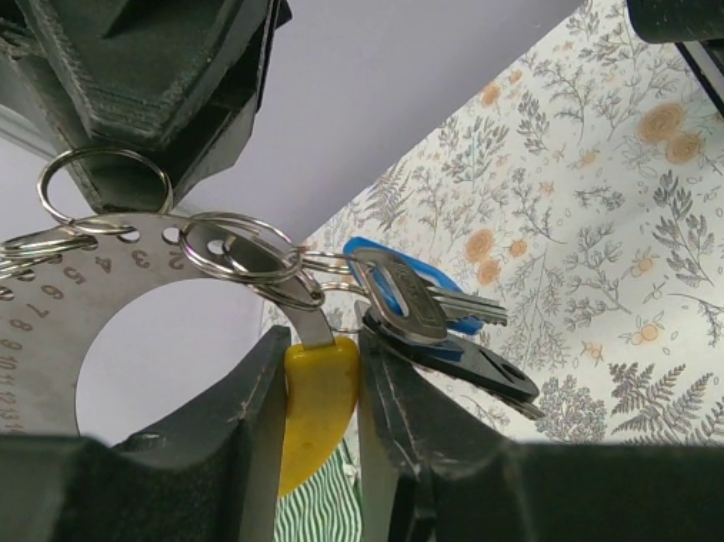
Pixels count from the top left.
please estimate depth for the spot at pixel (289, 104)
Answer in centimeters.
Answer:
81.6 cm
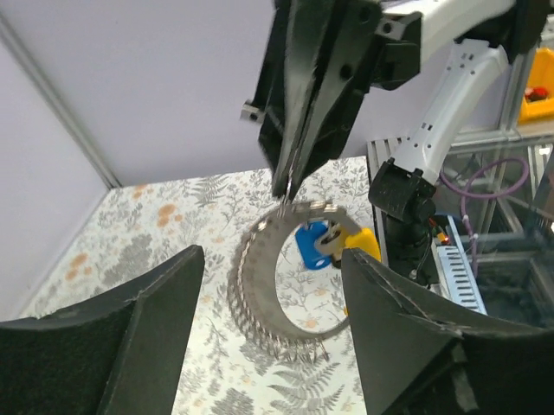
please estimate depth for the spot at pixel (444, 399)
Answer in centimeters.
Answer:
6.4 cm
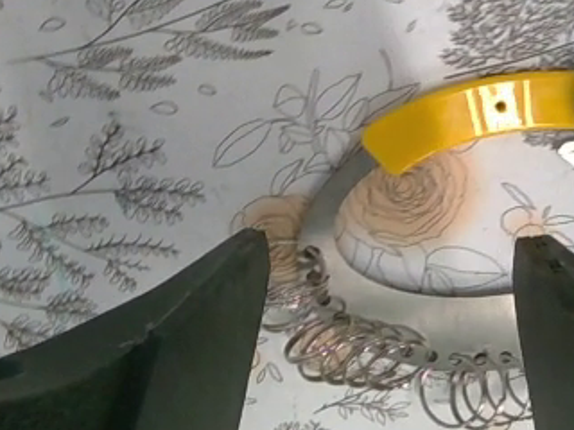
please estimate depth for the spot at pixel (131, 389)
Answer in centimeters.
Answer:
8.0 cm
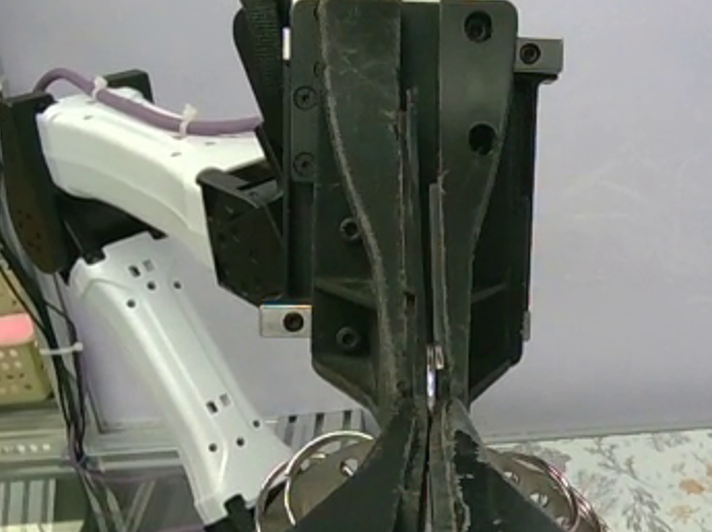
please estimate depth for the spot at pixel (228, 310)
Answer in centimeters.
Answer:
83.6 cm
